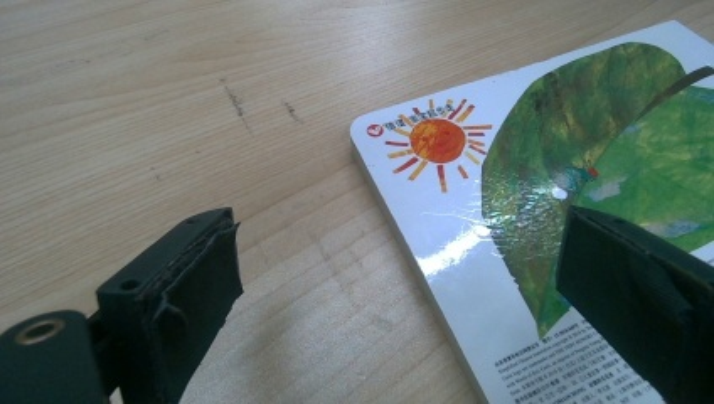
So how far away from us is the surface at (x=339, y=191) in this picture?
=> 5.8 inches
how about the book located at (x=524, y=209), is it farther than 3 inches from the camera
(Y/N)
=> Y
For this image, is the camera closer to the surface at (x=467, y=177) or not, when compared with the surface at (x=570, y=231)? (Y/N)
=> N
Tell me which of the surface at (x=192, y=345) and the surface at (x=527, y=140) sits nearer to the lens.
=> the surface at (x=192, y=345)
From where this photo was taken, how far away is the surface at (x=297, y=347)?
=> 4.5 inches
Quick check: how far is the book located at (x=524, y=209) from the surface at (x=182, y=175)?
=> 5.3 inches
